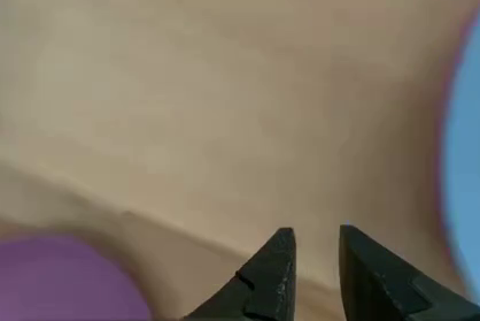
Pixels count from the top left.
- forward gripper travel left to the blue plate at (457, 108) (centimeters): 4
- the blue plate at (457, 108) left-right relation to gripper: right
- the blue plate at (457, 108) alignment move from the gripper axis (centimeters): 5 to the right, 3 up
